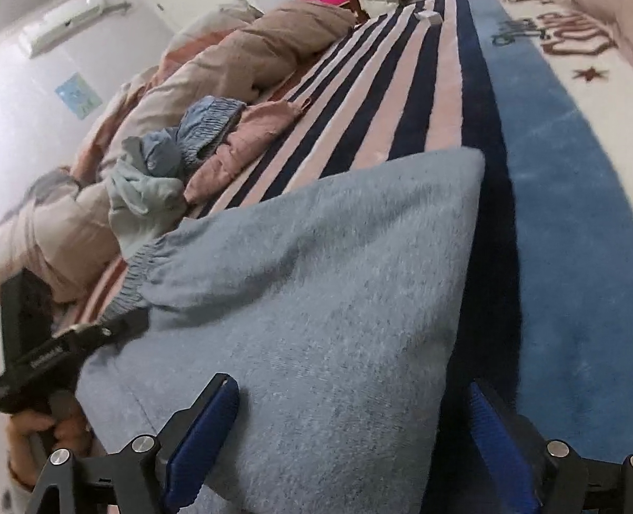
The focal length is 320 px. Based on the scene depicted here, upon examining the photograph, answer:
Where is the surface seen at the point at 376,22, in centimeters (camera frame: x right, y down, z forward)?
(16.2, -73.8, 80.6)

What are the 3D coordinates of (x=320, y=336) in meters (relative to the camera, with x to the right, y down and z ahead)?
(0.001, 0.029, 0.117)

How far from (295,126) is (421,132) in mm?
242

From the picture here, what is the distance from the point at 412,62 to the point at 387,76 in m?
0.045

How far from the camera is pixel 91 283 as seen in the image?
1.911 ft

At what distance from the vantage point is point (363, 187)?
0.165 meters

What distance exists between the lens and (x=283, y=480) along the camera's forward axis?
7.5 centimetres

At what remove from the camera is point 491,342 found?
11.5 cm

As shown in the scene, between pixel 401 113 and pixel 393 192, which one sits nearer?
pixel 393 192

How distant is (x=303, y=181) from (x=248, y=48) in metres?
0.576

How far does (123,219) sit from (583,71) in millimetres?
646

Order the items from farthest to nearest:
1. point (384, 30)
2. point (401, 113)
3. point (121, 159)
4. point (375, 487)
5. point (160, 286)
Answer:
point (384, 30) → point (121, 159) → point (401, 113) → point (160, 286) → point (375, 487)

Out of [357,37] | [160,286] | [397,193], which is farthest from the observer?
[357,37]

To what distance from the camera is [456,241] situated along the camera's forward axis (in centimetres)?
11.9

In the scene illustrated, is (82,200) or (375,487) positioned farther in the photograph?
(82,200)

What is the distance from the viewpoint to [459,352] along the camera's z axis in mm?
121

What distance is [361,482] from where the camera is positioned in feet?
0.232

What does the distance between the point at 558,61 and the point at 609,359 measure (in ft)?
0.992

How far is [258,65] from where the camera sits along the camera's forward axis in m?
0.678

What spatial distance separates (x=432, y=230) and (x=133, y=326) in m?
0.223

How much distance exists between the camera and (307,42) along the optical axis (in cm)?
74.2

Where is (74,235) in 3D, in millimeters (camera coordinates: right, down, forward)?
(-486, -57, 515)

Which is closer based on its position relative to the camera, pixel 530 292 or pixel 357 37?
pixel 530 292
